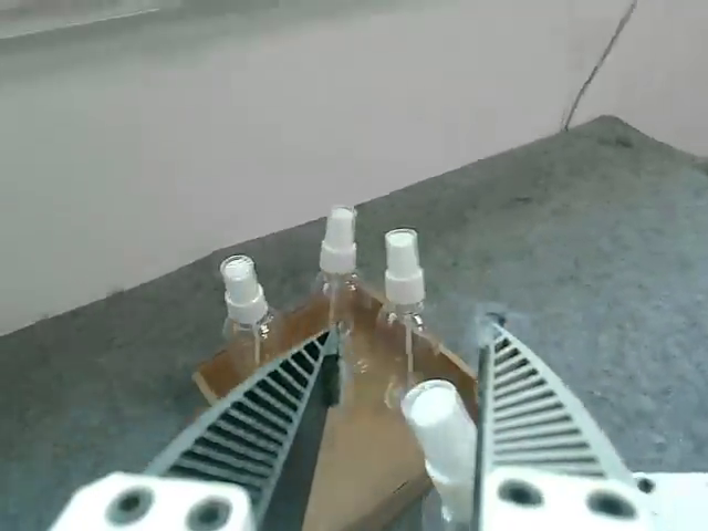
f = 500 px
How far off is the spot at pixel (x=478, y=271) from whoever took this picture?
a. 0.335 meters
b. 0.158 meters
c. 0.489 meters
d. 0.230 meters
c.
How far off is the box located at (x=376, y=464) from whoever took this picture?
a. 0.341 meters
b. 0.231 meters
a.
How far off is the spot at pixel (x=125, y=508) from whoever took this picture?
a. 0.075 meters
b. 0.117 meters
a.
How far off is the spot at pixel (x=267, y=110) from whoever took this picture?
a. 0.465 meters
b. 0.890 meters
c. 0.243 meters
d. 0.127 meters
a.
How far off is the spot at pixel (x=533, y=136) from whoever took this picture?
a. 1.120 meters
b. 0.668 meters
b.
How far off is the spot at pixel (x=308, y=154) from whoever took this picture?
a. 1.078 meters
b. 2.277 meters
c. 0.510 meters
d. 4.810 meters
c.
